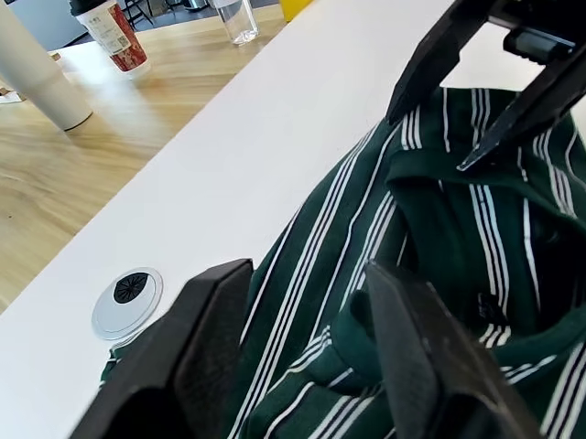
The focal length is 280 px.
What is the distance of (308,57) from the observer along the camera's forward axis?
0.366 meters

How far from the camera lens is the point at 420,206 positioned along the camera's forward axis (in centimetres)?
15.0

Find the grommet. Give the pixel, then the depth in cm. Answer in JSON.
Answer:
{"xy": [127, 302], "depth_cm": 21.8}

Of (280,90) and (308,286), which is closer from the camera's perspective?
(308,286)

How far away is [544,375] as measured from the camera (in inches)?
4.23

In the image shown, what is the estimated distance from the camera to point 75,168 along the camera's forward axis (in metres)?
0.397

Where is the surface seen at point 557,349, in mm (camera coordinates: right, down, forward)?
(102, 44, 109)

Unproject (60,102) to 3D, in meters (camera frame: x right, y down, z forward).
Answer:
(-0.388, -0.221, 0.448)

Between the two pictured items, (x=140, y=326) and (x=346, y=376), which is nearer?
(x=346, y=376)

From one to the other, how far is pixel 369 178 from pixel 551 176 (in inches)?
3.57

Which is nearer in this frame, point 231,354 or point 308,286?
point 231,354

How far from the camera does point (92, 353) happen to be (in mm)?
201

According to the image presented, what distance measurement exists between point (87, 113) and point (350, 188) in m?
0.537

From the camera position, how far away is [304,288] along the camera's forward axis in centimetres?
16.6

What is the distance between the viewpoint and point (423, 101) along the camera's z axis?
17.1 centimetres

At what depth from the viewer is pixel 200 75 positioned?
1.516 feet

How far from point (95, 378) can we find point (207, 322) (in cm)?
18.6

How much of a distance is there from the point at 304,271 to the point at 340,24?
15.65 inches
